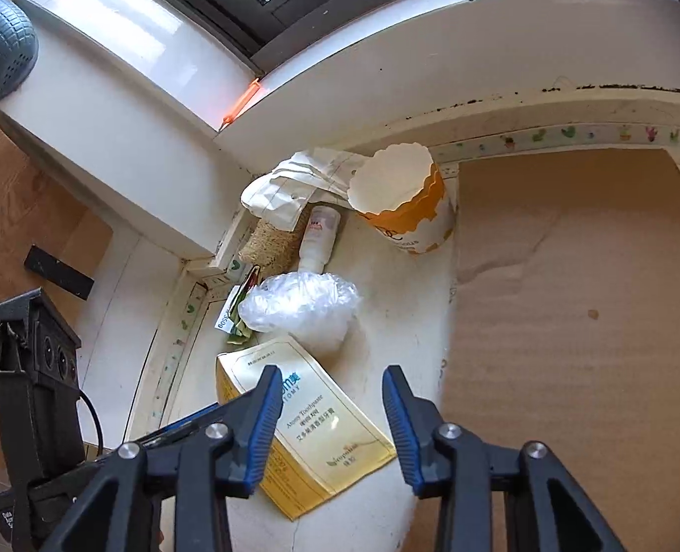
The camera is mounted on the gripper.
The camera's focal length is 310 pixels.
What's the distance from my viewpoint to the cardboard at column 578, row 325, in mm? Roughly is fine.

approx. 104 millimeters

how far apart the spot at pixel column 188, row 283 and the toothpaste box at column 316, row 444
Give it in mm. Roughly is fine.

approx. 264 millimeters

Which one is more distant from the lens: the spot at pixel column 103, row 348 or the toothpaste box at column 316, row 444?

the spot at pixel column 103, row 348

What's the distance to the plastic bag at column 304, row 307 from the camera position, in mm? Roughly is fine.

approx. 161 millimeters

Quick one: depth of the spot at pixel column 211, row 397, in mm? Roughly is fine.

approx. 249 millimeters

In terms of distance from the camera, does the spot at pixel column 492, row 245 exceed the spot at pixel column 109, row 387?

no

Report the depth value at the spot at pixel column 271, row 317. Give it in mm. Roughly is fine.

approx. 168 millimeters

